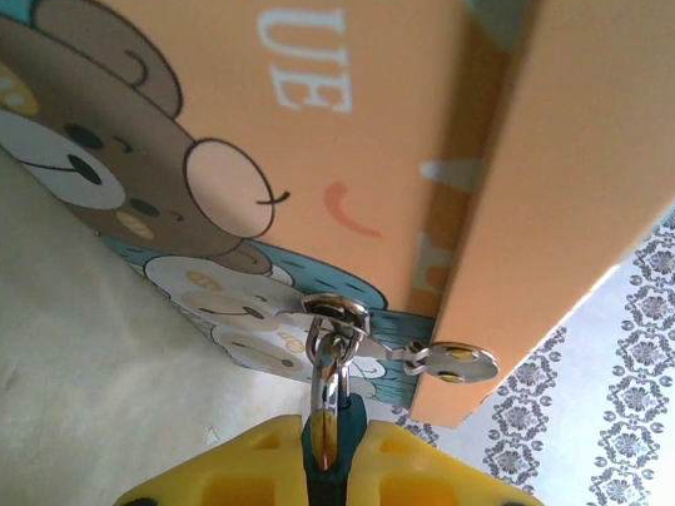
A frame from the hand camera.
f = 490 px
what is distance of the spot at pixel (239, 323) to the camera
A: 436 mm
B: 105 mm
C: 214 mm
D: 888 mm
B
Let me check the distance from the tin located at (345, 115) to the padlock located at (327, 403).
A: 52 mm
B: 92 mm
A
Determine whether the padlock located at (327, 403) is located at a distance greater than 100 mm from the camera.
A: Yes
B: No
B
